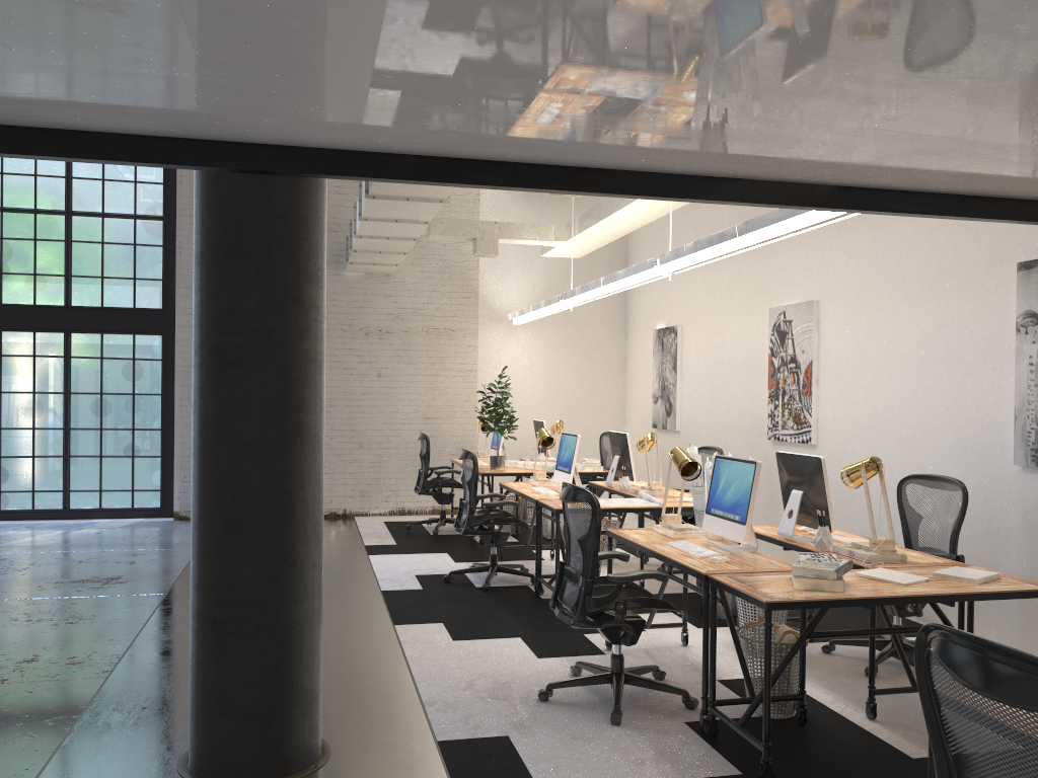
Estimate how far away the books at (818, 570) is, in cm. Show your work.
Edges: (791, 568), (851, 568)
Actual size ~ 25.9 cm
Size in the image = 851 - 791 = 60 px
Focal length ~ 900 px
Distance = focal length * actual size / size in the image = 900 * 25.9 / 60 = 388.5 cm
